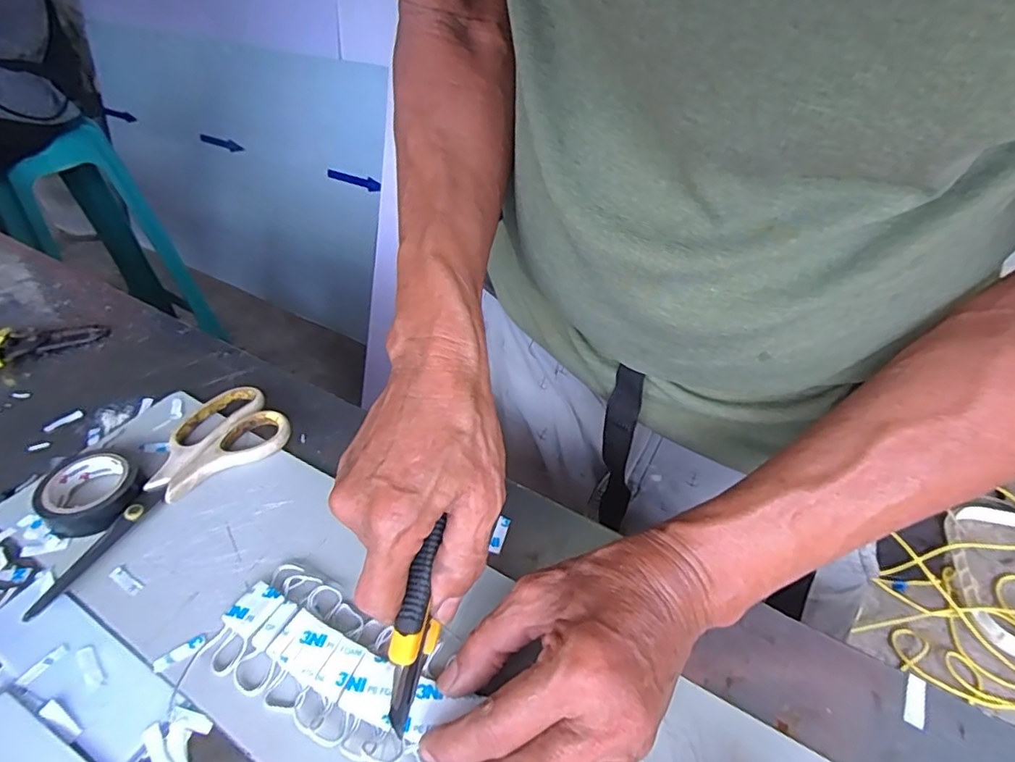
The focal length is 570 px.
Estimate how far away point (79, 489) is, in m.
0.36
